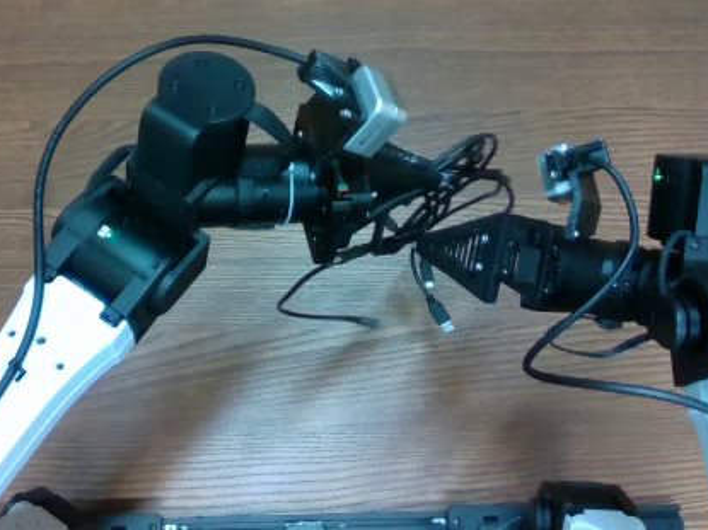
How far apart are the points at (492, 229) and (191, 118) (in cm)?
25.3
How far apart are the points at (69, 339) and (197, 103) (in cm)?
15.1
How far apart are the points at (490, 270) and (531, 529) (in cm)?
29.7
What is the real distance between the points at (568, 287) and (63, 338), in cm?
36.2
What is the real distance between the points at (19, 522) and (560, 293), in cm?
45.8
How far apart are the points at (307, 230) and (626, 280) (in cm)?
22.6
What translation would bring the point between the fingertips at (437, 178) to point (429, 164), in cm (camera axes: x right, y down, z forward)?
-0.8, -0.9, -0.8
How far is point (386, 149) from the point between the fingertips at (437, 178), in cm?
5.2
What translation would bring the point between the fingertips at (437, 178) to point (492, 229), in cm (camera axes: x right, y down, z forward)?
3.9, 3.7, -0.2
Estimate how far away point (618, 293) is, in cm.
55.4
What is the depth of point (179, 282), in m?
0.476
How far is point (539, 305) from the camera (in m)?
0.564
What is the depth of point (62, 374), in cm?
43.2
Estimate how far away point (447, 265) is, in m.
0.599
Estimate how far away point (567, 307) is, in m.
0.583
